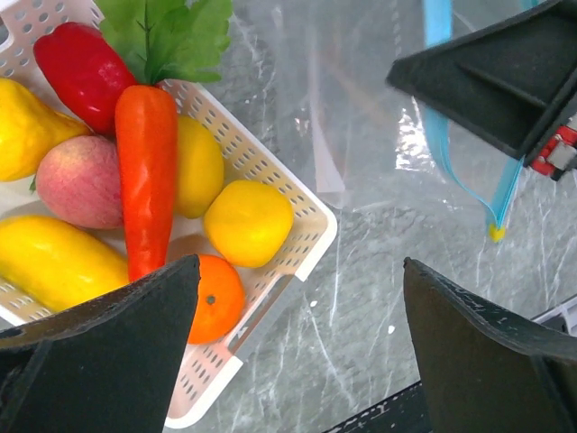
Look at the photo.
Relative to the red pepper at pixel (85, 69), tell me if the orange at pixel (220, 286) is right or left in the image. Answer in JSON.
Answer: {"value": "right"}
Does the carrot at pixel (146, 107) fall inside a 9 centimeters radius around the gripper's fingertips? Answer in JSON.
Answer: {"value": false}
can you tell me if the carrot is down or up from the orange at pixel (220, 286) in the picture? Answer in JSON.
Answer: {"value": "up"}
